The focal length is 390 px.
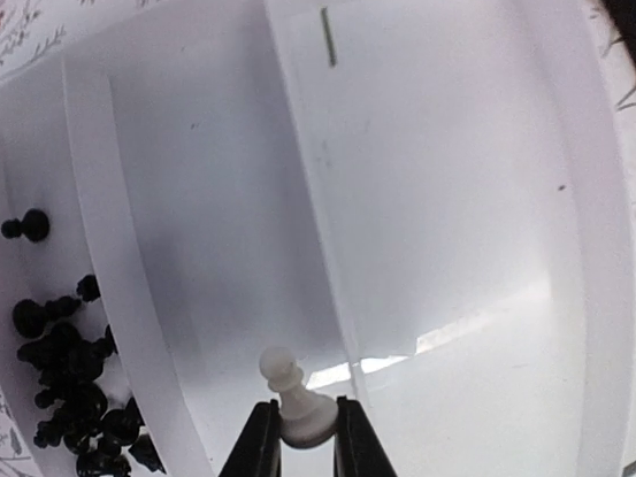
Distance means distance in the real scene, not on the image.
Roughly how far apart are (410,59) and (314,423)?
0.410ft

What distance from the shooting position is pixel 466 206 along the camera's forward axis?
139 mm

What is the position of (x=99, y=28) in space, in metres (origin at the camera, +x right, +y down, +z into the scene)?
(-0.101, -0.097, 0.144)

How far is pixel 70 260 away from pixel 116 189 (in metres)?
0.046

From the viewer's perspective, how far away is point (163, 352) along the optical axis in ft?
0.505

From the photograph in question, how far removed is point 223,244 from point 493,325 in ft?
0.365

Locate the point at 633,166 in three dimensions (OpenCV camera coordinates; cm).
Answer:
(13.7, -2.9, 13.1)

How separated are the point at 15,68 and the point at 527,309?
0.271 m

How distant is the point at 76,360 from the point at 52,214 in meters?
0.068

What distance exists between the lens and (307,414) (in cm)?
8.4

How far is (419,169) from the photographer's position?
138 millimetres

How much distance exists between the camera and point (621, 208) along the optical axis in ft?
0.438

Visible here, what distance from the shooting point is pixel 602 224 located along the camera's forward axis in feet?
0.444

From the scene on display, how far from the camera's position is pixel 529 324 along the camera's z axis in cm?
14.2

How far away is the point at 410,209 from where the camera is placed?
0.141 meters

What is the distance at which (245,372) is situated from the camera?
0.155 m

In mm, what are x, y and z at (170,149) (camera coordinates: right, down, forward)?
(-59, -35, 146)

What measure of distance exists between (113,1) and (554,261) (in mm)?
225
